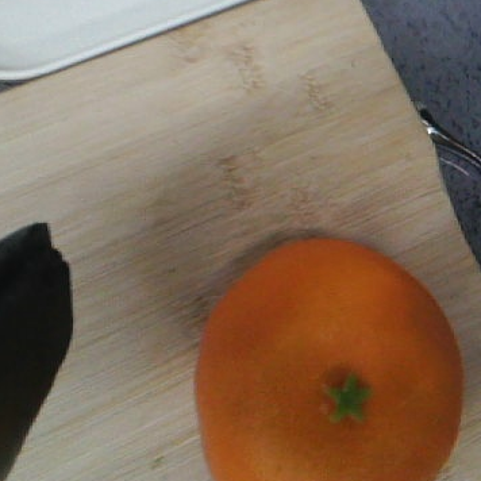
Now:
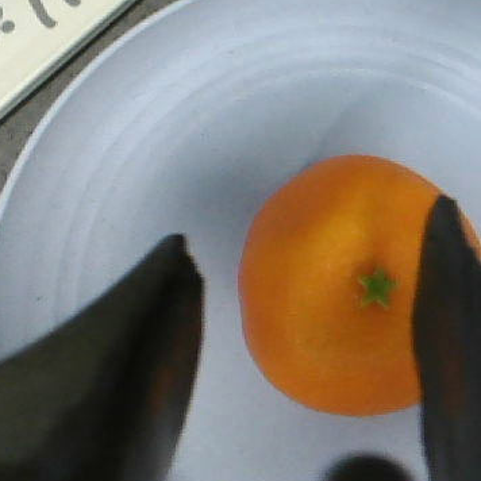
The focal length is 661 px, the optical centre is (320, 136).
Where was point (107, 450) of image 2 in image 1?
on the gripper
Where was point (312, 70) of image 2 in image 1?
out of view
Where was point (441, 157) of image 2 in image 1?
out of view
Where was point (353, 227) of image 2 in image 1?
moved
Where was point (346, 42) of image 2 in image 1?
out of view
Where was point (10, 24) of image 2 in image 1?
out of view
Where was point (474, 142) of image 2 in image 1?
out of view
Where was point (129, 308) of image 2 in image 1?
on the gripper
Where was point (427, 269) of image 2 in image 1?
on the gripper
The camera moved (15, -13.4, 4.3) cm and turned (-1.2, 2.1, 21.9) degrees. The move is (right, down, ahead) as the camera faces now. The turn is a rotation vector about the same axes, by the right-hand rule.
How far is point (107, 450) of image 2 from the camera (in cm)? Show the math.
Match in image 1: it moves with the camera, so can't triangulate
Depth by eye: about 7.7 cm
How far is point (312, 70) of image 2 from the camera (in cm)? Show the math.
Match in image 1: out of view, so can't triangulate
Depth by eye: about 24.0 cm
